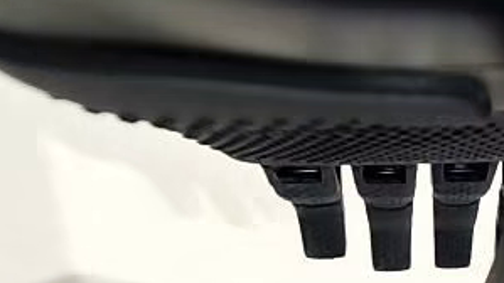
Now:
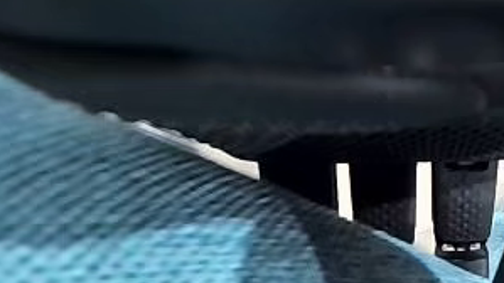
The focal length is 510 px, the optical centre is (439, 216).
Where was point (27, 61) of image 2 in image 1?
on the gripper
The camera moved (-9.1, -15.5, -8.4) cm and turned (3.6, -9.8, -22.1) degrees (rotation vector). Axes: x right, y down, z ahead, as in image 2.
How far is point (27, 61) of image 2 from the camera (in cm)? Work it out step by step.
Match in image 1: it moves with the camera, so can't triangulate
Depth by eye ~ 5.9 cm
